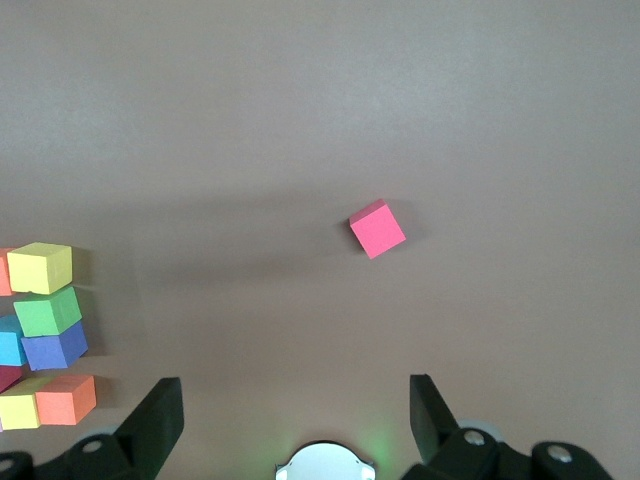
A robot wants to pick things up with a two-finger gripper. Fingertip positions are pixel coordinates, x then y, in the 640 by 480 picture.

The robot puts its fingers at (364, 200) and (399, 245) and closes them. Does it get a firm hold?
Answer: Yes

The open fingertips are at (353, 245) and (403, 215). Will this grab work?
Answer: Yes

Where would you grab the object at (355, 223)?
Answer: [[353, 240], [399, 213]]

